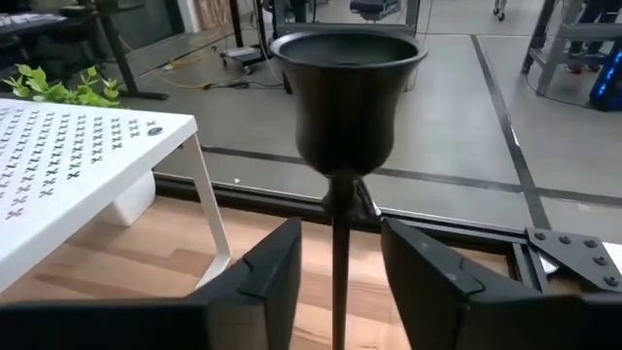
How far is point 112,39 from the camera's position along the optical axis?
9.308 feet

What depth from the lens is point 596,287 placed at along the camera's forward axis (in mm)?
253

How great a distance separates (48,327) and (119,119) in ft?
0.805

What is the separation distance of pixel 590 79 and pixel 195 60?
423.2 cm

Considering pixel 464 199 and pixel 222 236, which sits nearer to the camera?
pixel 222 236

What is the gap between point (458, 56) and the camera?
3.515m

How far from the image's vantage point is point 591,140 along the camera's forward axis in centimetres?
204.8

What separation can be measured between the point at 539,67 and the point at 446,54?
3.150 ft

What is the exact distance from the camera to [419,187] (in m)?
1.720

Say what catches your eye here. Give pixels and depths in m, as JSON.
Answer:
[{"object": "black candlestick", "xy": [346, 107], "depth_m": 0.078}]

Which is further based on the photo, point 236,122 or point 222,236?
point 236,122

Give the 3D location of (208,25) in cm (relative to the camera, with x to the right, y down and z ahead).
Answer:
(-187.5, -261.9, 542.9)

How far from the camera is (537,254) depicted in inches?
11.17

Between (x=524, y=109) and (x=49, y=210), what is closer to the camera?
(x=49, y=210)

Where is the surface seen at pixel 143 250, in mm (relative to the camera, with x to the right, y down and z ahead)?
(-187, 79, 338)

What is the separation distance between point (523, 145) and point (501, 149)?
163 mm

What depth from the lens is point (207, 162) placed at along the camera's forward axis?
2.086 metres

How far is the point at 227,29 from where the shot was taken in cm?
524.3
